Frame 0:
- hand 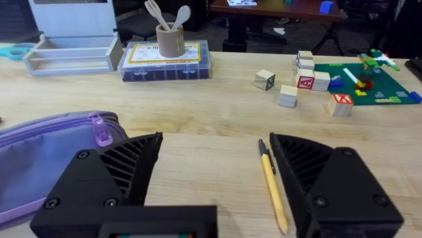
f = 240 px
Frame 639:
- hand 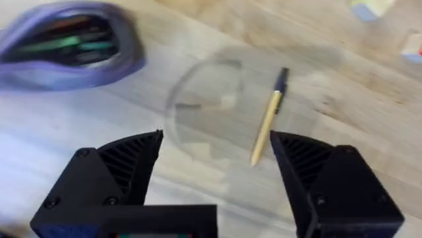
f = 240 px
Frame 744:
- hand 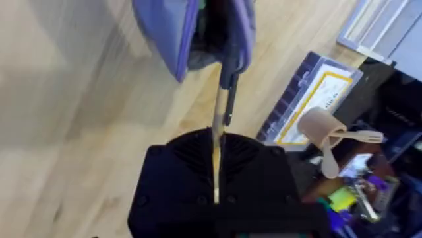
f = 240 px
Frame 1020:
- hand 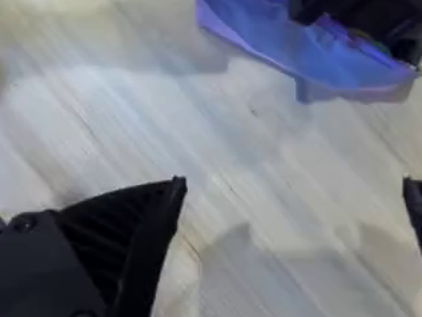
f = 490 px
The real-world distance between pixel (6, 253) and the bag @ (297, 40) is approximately 32.0 cm.
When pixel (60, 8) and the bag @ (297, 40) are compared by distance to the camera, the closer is the bag @ (297, 40).
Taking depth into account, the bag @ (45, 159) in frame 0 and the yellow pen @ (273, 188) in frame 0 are 27.8 cm apart.
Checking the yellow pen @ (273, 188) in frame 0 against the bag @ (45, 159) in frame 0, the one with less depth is the bag.
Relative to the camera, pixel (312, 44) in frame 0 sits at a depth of 263.5 cm.
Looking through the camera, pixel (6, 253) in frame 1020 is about 14.1 cm away.
